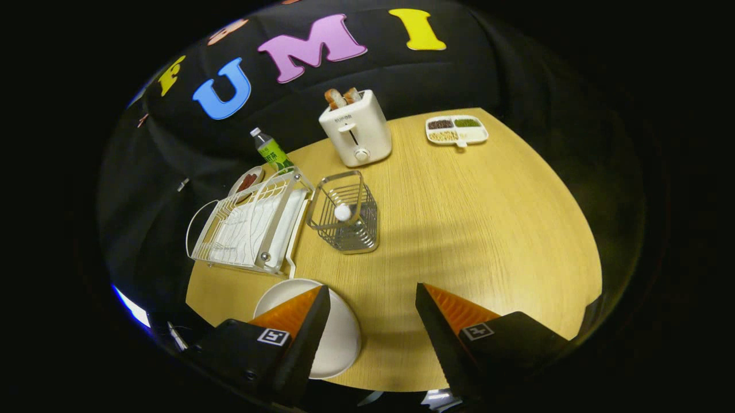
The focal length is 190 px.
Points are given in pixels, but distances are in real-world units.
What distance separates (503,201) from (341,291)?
29.2cm

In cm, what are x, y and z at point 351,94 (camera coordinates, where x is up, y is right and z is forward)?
(31.1, -4.8, 34.5)

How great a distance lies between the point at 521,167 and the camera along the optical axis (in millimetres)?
269

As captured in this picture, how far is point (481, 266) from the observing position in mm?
200

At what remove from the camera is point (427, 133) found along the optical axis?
0.398m

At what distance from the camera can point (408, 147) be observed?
412 millimetres

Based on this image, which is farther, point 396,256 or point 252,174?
point 252,174

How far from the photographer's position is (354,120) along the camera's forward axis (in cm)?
32.1

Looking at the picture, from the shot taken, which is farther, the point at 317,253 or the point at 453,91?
the point at 453,91

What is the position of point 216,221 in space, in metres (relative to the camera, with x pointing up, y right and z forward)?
(-0.034, -0.608, 0.545)

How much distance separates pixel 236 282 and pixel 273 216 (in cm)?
24.1

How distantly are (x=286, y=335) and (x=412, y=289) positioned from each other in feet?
0.597

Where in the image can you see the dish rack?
(250, 227)

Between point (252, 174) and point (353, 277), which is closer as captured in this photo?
point (353, 277)

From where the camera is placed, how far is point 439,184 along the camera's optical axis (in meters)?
0.310

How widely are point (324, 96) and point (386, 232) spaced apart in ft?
2.026

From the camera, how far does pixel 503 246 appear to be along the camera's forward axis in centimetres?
20.3

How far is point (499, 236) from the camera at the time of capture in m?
0.215
